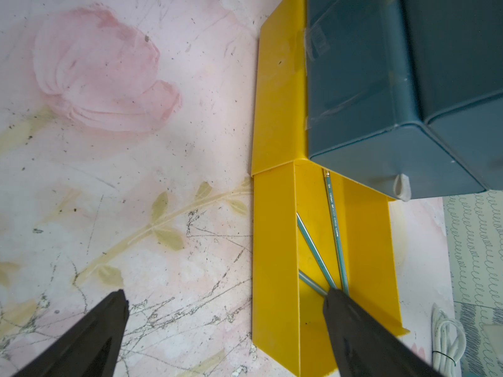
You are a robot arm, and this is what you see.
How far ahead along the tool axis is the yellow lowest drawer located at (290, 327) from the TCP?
About 41 millimeters.
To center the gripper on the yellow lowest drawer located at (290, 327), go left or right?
Right, as far as I can tell.
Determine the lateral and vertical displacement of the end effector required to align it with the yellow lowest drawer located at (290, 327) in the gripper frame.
It's 52 millimeters right and 87 millimeters down in the gripper's frame.
